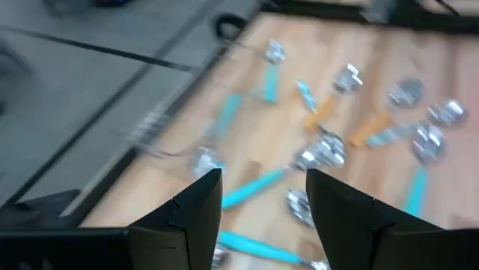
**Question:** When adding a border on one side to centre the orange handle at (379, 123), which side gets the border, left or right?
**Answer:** right

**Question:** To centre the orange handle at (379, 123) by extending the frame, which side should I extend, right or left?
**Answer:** right

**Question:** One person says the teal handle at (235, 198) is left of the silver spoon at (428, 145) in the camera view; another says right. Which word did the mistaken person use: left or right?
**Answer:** right

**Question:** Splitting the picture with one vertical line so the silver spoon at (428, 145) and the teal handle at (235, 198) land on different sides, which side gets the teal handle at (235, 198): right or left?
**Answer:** left

